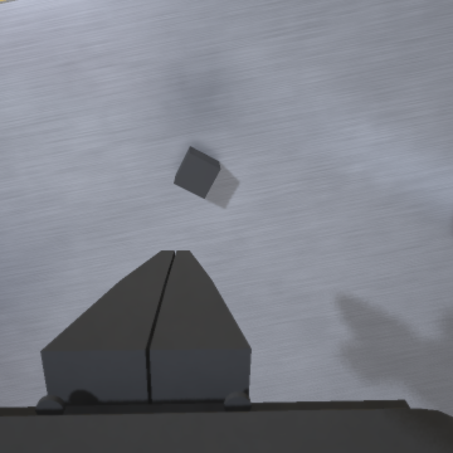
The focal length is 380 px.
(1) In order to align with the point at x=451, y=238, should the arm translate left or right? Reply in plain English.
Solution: Hmm, right.
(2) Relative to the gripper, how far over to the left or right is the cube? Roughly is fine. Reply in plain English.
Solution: Roughly 6 millimeters to the right for the cube.
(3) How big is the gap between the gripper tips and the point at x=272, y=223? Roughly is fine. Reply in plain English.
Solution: It's 249 millimeters.
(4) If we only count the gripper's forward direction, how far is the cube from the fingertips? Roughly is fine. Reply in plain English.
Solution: Roughly 192 millimeters ahead of the tips.
